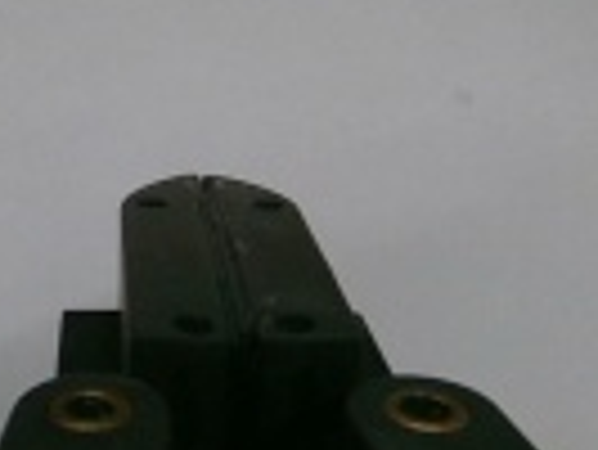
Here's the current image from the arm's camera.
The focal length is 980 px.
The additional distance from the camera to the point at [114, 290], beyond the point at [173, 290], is 5.5cm.
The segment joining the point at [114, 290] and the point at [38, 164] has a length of 2.8cm.
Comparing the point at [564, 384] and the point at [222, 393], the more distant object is the point at [564, 384].
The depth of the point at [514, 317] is 14.6cm.
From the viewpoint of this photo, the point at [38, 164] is 15.5cm away.
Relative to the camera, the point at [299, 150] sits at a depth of 16.1cm.
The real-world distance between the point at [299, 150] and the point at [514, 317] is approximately 4.2cm.
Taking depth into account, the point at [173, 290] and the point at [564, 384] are 7.2cm apart.
